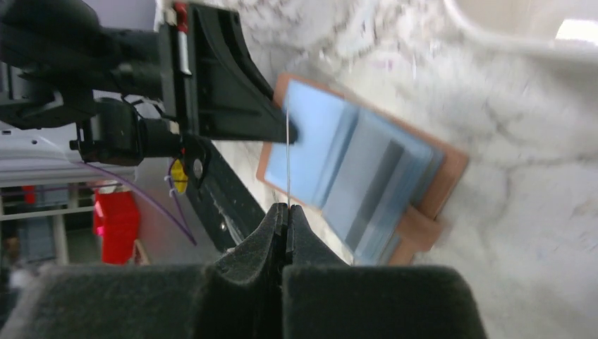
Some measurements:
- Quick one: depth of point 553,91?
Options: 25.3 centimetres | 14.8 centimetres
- 14.8 centimetres
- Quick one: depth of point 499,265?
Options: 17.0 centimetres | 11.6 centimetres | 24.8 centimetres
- 17.0 centimetres
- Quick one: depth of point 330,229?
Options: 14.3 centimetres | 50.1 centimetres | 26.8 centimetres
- 26.8 centimetres
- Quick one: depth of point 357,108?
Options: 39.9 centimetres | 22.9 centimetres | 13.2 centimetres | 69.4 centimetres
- 22.9 centimetres
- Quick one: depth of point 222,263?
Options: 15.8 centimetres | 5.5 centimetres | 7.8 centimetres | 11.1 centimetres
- 7.8 centimetres
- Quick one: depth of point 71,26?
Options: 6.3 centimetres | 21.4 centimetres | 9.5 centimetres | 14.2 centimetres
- 21.4 centimetres
